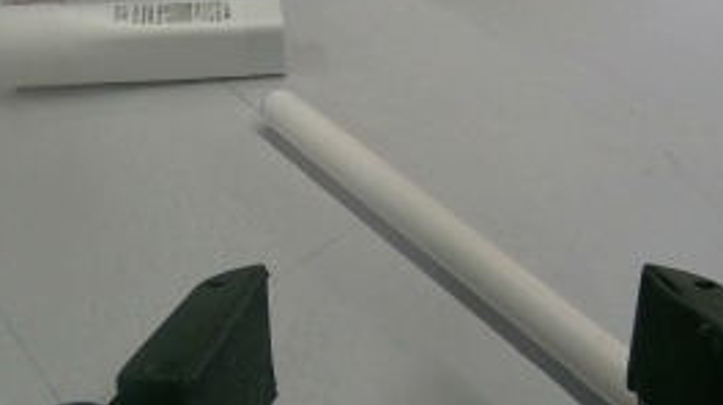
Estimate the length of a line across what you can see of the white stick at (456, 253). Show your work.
Actual span ≈ 1.1 cm
Edge pixels: (445, 267), (473, 233)
Span in pixels = √((473 − 445)² + (267 − 233)²) = 44 px
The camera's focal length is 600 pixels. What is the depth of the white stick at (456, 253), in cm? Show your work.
Distance = focal length × actual span / span in pixels = 600 × 1.1 / 44 = 15.0 cm
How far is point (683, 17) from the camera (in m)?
0.243
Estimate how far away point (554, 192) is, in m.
0.179
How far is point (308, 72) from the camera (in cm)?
20.6
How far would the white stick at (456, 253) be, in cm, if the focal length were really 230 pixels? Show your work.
Distance = focal length × actual span / span in pixels = 230 × 1.1 / 44 = 5.8 cm
